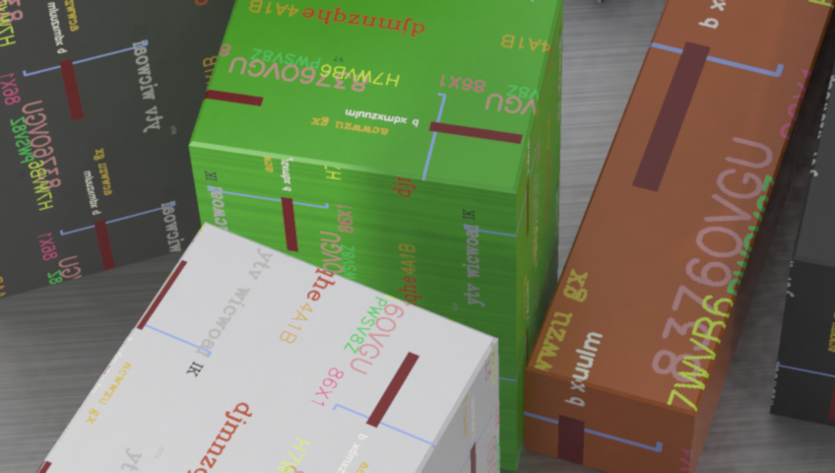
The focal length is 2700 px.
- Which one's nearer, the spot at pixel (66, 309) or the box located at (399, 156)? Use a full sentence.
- Of the box located at (399, 156) and the spot at pixel (66, 309), the one nearer the lens is the box located at (399, 156).
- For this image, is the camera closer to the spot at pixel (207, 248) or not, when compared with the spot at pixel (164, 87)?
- yes
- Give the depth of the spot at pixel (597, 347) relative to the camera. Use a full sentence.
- The camera is separated from the spot at pixel (597, 347) by 68.6 centimeters.
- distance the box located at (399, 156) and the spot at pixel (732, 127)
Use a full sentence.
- The direct distance between the box located at (399, 156) and the spot at pixel (732, 127) works out to 14.0 centimeters.
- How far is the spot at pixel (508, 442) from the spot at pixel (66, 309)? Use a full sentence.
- distance from the spot at pixel (508, 442) to the spot at pixel (66, 309) is roughly 13.4 centimeters
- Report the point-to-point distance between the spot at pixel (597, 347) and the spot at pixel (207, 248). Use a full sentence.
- Between the spot at pixel (597, 347) and the spot at pixel (207, 248), the distance is 16.4 centimeters.
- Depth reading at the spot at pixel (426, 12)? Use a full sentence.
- From the viewpoint of this photo, the spot at pixel (426, 12) is 64.4 centimeters away.
